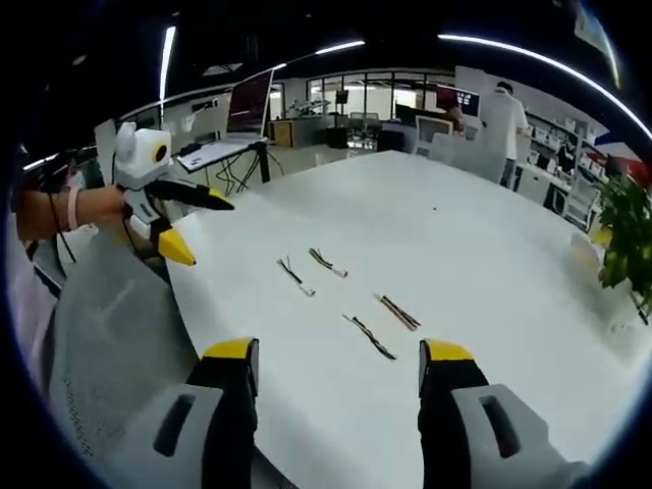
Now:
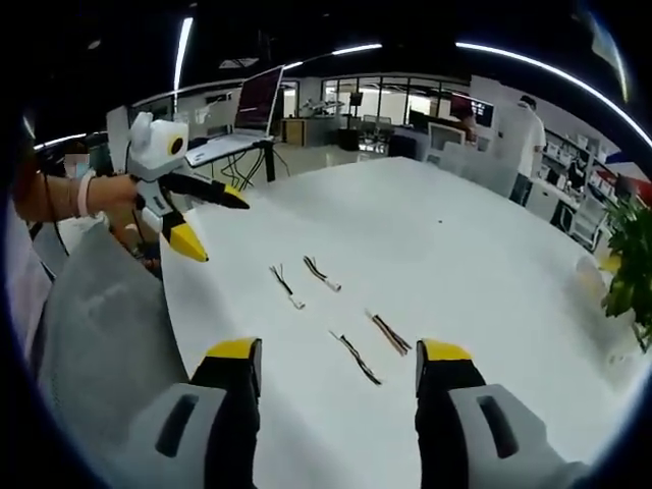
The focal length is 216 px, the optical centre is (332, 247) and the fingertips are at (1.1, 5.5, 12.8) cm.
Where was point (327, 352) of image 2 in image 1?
[339, 334]
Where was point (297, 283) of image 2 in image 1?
[306, 273]
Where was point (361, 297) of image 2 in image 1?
[368, 281]
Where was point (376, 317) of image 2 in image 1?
[385, 298]
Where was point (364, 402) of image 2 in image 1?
[380, 378]
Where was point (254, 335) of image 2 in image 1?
[255, 332]
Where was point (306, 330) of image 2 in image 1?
[317, 315]
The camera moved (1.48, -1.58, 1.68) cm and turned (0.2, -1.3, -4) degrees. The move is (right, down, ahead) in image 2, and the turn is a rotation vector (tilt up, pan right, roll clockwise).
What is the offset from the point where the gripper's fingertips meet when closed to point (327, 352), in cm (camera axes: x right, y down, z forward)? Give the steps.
Match in image 1: (339, 334)
Lens distortion: too large to triangulate
Estimated depth: about 23.3 cm
Right of the camera: about -0.6 cm
Down from the camera: about 12.4 cm
From the fingertips = (right, down, depth) - fingertips = (-0.6, 12.4, 23.3) - (1.1, 5.5, 12.8) = (-1.7, 6.9, 10.5) cm
Is that point where the fingertips would close? no
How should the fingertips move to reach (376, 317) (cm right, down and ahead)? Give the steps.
Match in image 1: (385, 298)
Lens distortion: too large to triangulate
Estimated depth: about 27.3 cm
Right of the camera: about 5.9 cm
Down from the camera: about 9.3 cm
From the fingertips = (right, down, depth) - fingertips = (5.9, 9.3, 27.3) - (1.1, 5.5, 12.8) = (4.8, 3.8, 14.5) cm
Is that point where the fingertips would close? no
